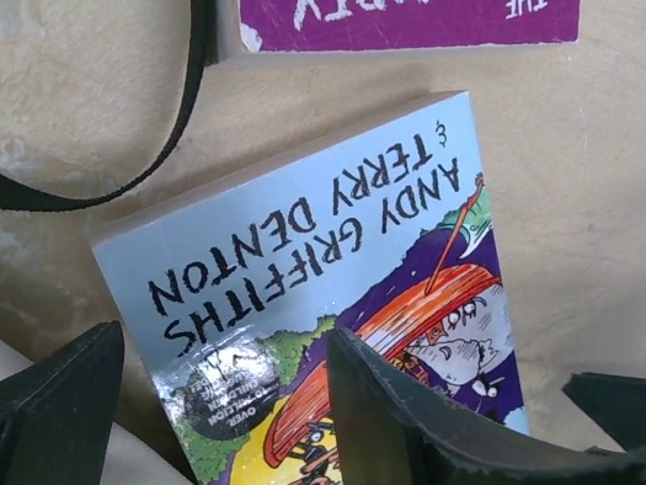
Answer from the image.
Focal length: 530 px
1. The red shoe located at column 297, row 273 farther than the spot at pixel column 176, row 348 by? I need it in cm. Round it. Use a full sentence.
There isn't a red shoe in this view.
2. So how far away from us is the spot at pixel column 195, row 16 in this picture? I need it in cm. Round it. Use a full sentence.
The spot at pixel column 195, row 16 sits 15 centimetres from the camera.
